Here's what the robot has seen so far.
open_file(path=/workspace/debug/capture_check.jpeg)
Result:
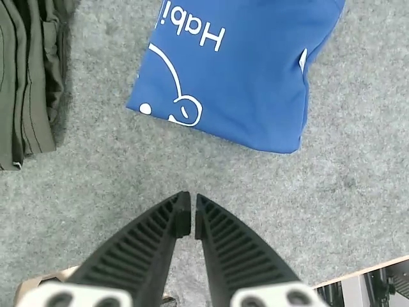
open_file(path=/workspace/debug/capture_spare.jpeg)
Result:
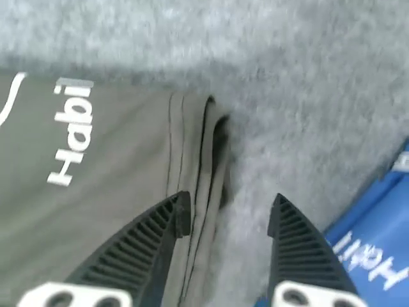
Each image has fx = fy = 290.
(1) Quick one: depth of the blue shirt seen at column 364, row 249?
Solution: It's roughly 17.6 cm from the lens.
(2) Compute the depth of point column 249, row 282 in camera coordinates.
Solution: That's 20.0 cm.
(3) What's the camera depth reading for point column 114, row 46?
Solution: Somewhere near 16.2 cm.
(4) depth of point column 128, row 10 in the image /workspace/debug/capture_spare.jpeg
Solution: Looks like 15.8 cm.
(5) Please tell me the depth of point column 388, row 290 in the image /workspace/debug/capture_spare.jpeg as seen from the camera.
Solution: That's 18.4 cm.
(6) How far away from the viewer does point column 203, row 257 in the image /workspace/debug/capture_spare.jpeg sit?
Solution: About 19.5 cm.
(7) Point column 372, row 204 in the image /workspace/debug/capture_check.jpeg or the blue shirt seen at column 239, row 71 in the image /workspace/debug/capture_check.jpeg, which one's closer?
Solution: It's the blue shirt seen at column 239, row 71 in the image /workspace/debug/capture_check.jpeg.
